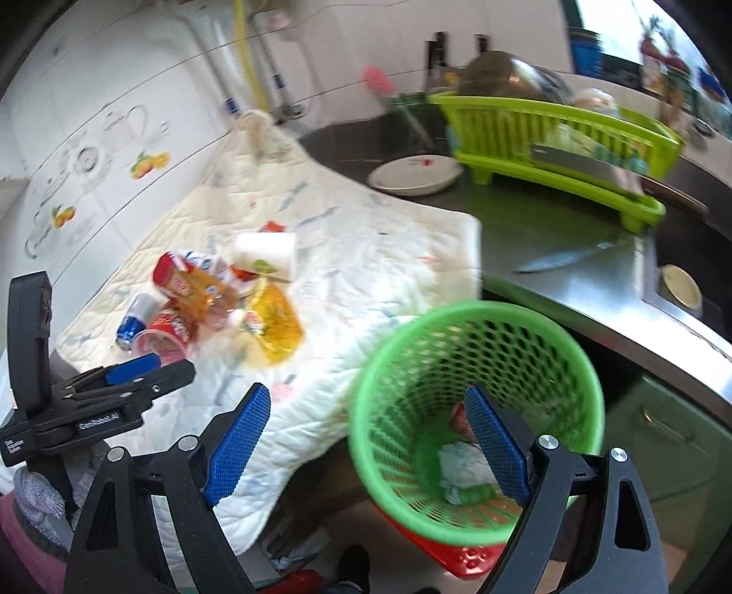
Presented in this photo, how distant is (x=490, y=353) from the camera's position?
368 mm

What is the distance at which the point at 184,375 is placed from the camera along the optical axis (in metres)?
0.167

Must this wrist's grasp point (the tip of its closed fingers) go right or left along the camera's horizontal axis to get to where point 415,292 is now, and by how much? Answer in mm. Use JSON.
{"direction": "right", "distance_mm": 60}

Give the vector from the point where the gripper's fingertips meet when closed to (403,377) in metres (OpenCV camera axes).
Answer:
(0.048, 0.050, 0.226)

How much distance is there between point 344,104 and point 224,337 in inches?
26.36

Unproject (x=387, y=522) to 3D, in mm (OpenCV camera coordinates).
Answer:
(74, 698, 732)

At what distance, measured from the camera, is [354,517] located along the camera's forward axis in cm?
77.1

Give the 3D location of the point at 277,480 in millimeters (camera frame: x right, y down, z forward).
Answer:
(-109, 211, 292)

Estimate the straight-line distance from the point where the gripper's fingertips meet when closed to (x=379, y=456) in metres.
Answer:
0.188

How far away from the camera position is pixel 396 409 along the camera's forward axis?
0.357 meters

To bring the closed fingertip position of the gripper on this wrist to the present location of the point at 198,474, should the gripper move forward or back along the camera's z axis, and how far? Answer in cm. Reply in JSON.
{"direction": "back", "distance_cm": 6.7}

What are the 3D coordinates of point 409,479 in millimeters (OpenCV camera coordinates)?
(62, 237, 343)

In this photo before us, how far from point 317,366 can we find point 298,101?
71.3 cm

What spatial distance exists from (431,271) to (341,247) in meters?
0.143

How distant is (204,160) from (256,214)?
216mm

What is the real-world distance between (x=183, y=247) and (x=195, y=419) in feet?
1.403

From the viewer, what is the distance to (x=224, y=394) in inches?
11.35

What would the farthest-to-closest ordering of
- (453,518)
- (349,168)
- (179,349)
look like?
(349,168), (179,349), (453,518)

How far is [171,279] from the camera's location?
1.085 ft

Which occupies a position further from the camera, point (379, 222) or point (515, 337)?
point (379, 222)

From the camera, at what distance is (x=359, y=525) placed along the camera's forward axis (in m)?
0.746

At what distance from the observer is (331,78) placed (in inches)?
22.03

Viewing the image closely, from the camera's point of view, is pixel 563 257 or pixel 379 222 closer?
pixel 563 257

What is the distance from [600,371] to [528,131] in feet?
1.185

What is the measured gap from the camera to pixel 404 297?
1.099 feet

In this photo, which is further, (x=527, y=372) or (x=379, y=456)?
(x=527, y=372)

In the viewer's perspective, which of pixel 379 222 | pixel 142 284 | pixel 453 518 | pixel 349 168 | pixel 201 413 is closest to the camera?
pixel 453 518
